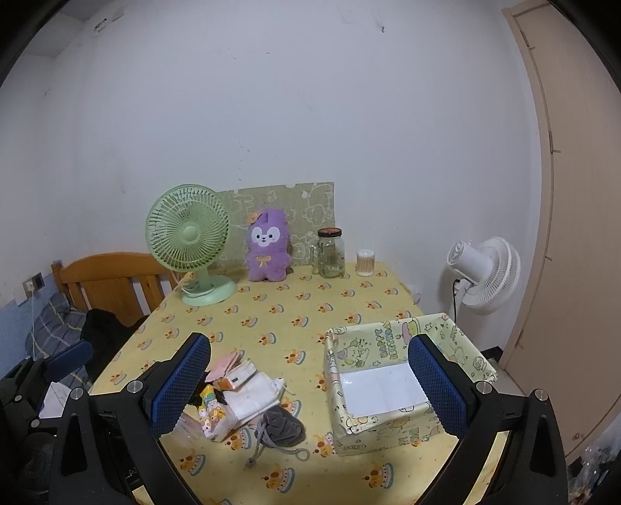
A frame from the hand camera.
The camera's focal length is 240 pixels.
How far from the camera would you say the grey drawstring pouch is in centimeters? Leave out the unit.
23.2
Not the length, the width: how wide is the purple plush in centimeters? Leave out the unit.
12.7
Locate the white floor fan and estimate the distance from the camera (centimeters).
<485, 272>, 65.1 cm
